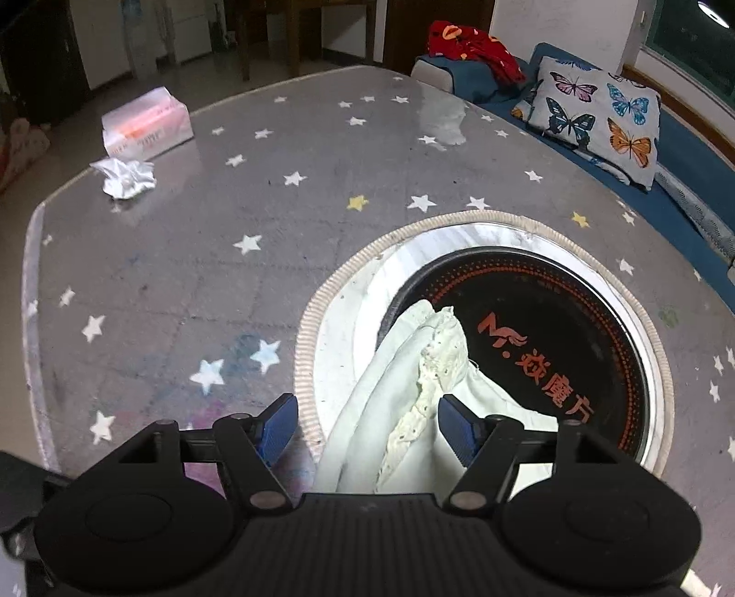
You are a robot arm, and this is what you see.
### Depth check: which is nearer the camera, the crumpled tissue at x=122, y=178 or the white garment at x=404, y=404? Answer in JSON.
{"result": "white garment"}

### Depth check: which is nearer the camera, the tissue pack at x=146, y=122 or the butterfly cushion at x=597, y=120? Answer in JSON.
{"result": "tissue pack"}

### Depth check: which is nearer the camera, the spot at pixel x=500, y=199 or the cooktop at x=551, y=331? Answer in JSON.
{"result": "cooktop at x=551, y=331"}

